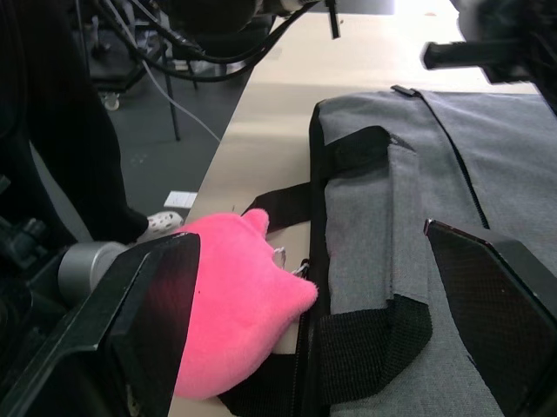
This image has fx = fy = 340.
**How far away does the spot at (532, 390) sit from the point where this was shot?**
Roughly 6.0 cm.

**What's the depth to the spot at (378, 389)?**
Roughly 13.7 cm.

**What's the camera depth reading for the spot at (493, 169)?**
Roughly 23.7 cm.

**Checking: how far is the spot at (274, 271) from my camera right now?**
Roughly 16.5 cm.

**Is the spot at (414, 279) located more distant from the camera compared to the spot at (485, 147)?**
Nope.

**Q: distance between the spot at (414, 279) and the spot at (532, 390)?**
Roughly 11.1 cm.

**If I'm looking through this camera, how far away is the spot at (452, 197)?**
Roughly 22.4 cm.

